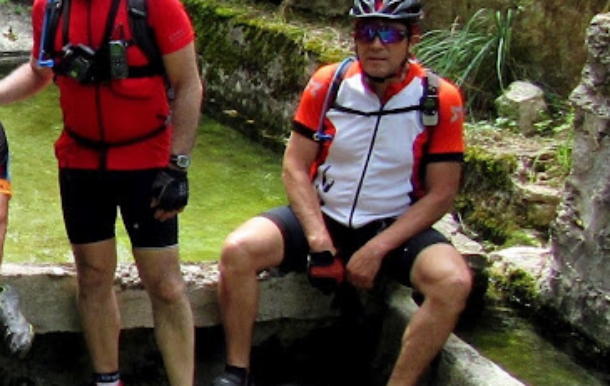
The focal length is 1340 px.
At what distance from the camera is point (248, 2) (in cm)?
961

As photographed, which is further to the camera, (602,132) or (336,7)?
(336,7)

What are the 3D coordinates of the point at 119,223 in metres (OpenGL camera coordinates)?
(-0.93, -0.15, -6.74)

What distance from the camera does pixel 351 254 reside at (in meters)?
5.18

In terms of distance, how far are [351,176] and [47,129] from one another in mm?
3598

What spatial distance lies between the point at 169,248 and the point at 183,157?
36cm

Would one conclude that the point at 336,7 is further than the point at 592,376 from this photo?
Yes

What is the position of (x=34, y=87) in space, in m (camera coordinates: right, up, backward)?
(-1.00, 0.39, -4.91)

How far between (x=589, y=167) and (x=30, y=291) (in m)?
2.31

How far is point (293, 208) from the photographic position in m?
5.22

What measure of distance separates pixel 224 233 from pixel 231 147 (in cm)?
168

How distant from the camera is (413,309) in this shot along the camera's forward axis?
209 inches

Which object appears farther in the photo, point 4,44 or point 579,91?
point 4,44

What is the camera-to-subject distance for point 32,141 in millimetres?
8009

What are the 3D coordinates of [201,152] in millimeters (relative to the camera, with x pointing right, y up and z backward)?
(-628, 243, -8118)

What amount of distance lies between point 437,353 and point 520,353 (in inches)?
19.9

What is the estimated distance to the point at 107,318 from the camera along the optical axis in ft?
16.4

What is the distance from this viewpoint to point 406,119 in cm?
513

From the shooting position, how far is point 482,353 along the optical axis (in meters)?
5.25

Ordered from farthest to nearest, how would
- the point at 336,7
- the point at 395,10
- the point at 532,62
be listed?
the point at 336,7, the point at 532,62, the point at 395,10

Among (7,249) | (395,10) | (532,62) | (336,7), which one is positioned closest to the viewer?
(395,10)

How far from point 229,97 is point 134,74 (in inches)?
177

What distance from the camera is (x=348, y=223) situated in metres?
5.19
